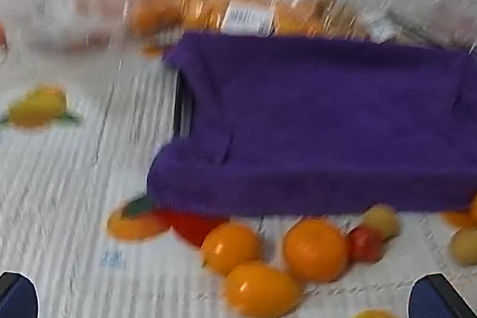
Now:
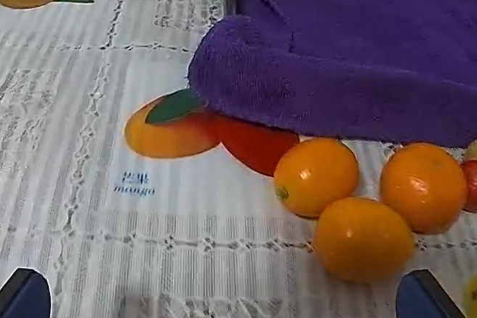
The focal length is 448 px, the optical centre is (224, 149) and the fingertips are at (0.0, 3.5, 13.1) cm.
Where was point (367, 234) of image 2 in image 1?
[258, 288]
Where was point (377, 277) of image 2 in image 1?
[272, 315]
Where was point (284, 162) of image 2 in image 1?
[207, 241]
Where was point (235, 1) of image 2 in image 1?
[189, 117]
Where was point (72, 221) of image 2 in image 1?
[72, 285]
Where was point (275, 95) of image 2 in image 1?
[207, 194]
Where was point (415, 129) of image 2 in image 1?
[320, 204]
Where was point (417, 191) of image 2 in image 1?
[305, 254]
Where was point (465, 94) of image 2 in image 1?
[359, 175]
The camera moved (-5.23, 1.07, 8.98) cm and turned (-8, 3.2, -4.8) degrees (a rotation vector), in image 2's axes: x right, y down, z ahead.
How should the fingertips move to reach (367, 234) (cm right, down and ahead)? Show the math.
In image 1: (258, 288)
Lens distortion: small
Corrected for the turn = (258, 288) rotated by (8, -3.2, 4.8) degrees = (223, 223)
Disparity in x = 223 − 367 = -144 px
Pixels from centre = 223 − 224 = -1 px
Depth = (focal length × move right − pixels from centre × move ahead) ÷ disparity = (448 × (-5.23) − (-1) × 8.98) ÷ (-144) = (-2343.04 − (-8.98)) ÷ (-144) = -2334.06 ÷ (-144) = 16.2 cm
Right of the camera ≈ 5.5 cm
Down from the camera ≈ 3.2 cm
Offset = (right, down, depth) − fingertips = (5.5, 3.2, 16.2) − (0.0, 3.5, 13.1) = (5.5, -0.3, 3.1) cm
Would closing now pinch that exact spot? no
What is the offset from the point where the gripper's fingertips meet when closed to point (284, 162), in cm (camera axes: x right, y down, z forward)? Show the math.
In image 1: (207, 241)
Lens distortion: small
Corrected for the turn = (207, 241) rotated by (8, -3.2, 4.8) degrees = (177, 175)
Disparity in x = 177 − 284 = -107 px
Pixels from centre = 177 − 224 = -47 px
Depth = (focal length × move right − pixels from centre × move ahead) ÷ disparity = (448 × (-5.23) − (-47) × 8.98) ÷ (-107) = (-2343.04 − (-422.06)) ÷ (-107) = -1920.98 ÷ (-107) = 18.0 cm
Right of the camera = (x − centre x) × depth ÷ focal length = (284 − 224) × 18.0 ÷ 448 = 2.4 cm
Down from the camera = (y − centre y) × depth ÷ focal length = (162 − 149) × 18.0 ÷ 448 = 0.5 cm
Offset = (right, down, depth) − fingertips = (2.4, 0.5, 18.0) − (0.0, 3.5, 13.1) = (2.4, -3.0, 4.9) cm
Would closing now pinch that exact spot? no
